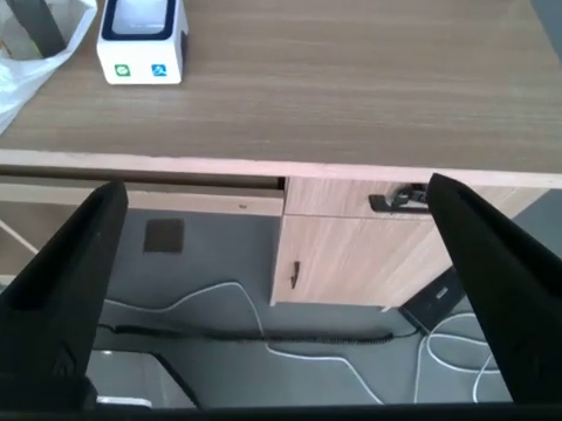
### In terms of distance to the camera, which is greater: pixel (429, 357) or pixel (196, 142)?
Pixel (429, 357)

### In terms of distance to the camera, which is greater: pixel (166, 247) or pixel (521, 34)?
Pixel (166, 247)

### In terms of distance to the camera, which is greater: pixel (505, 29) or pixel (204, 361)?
Pixel (204, 361)

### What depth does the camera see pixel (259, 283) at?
1088 millimeters

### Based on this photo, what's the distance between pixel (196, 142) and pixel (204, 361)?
785 millimeters

